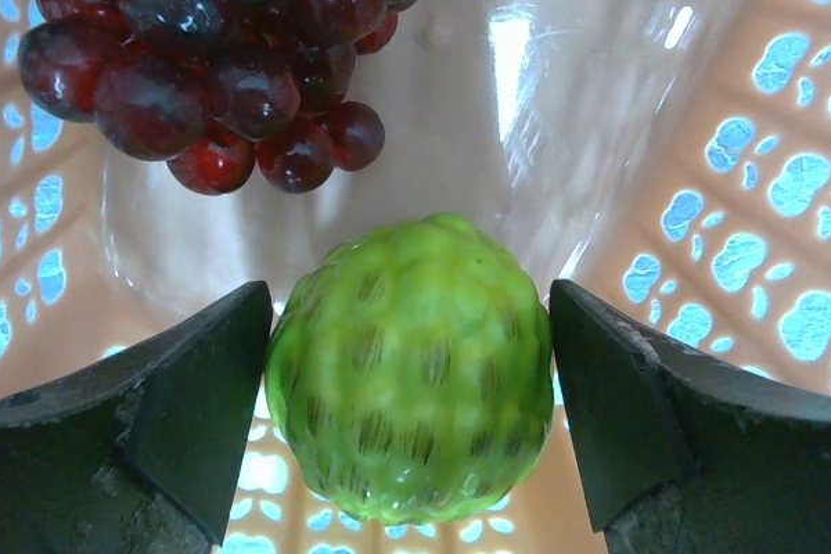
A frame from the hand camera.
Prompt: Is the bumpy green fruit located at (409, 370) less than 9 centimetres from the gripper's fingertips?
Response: Yes.

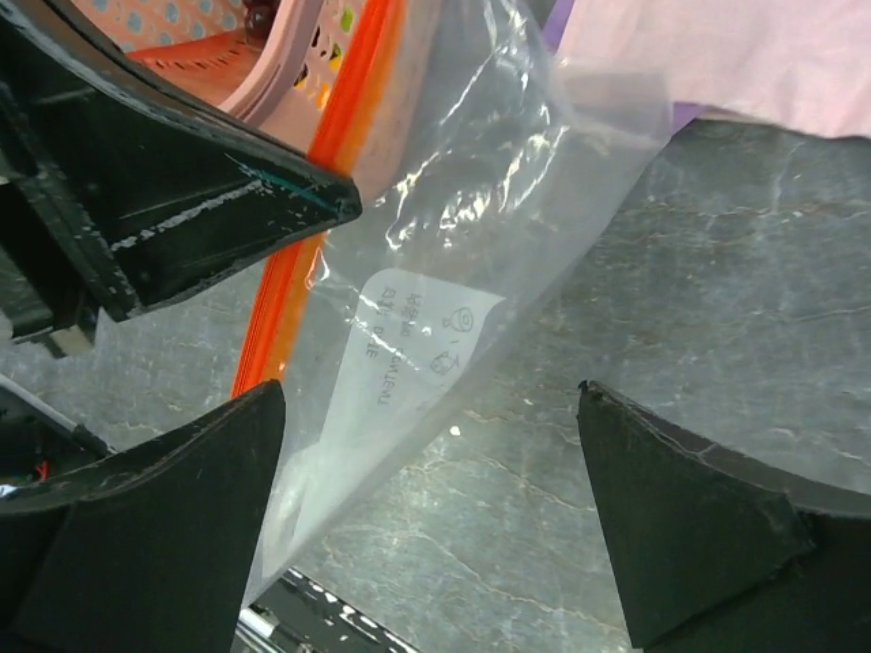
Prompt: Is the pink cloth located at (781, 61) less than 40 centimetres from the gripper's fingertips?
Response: Yes.

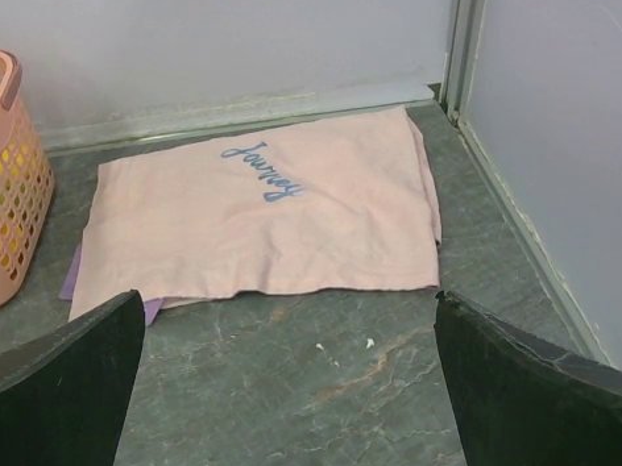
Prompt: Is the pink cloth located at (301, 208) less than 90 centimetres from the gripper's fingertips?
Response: Yes.

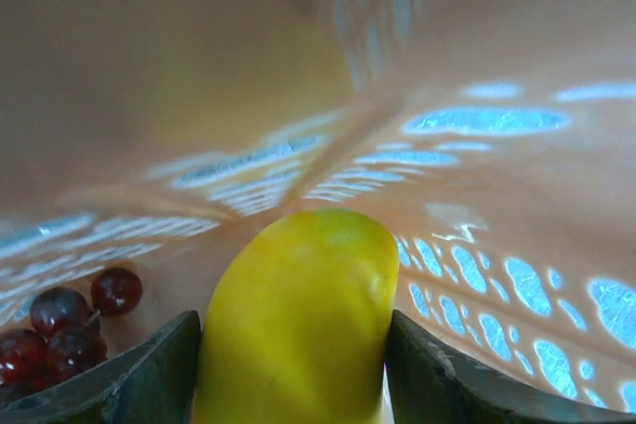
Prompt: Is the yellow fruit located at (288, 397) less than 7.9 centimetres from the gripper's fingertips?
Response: Yes.

